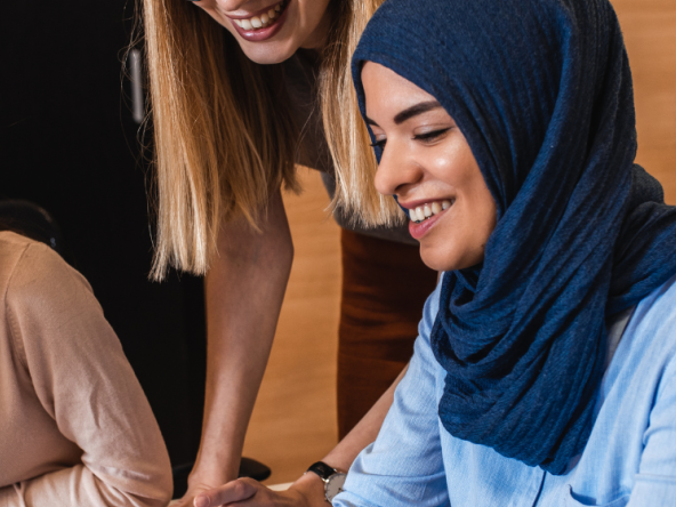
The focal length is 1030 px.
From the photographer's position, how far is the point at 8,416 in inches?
51.8

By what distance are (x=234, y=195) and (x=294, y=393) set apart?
1.55 metres

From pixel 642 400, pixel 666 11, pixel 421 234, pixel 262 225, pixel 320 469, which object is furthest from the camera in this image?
pixel 666 11

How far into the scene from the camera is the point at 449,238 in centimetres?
103

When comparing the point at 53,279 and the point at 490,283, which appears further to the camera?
the point at 53,279

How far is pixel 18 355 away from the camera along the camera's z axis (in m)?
1.34

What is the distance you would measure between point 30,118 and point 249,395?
1.26 meters

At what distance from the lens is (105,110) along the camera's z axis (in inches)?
101

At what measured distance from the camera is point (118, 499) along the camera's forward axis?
4.12 feet

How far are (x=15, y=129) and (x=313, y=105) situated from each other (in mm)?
1225

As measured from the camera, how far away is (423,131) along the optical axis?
3.33ft

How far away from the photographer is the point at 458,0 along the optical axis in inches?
38.8

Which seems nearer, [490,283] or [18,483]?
[490,283]

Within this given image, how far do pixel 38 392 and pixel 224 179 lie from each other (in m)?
0.42

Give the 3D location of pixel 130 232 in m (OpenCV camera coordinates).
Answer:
(-0.53, -0.05, 2.64)

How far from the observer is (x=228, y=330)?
1610 mm

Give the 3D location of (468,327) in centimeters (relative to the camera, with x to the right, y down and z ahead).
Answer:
(13, 7, 102)

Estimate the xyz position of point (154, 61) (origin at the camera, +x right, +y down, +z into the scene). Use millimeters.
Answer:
(-263, -274, 1485)

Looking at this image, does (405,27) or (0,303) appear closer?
(405,27)

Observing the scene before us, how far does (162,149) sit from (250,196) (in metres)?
0.16

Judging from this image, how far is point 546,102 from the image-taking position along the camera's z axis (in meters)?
0.97

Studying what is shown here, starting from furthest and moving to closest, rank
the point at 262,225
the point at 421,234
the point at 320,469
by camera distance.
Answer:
the point at 262,225 → the point at 320,469 → the point at 421,234

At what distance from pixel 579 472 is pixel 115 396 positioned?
0.65 m
